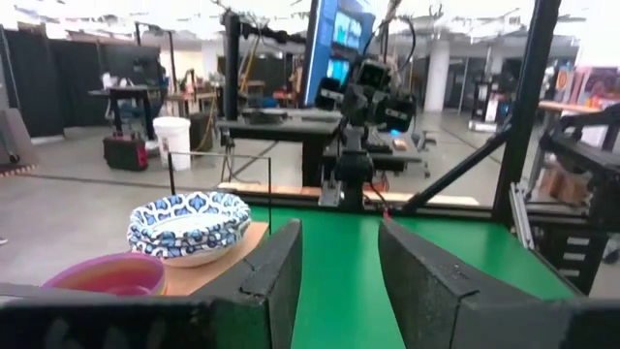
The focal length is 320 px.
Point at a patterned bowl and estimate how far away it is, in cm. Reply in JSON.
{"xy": [181, 233], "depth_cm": 42.0}
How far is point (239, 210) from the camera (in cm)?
49.7
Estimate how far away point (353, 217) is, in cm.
74.8
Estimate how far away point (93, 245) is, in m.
2.185
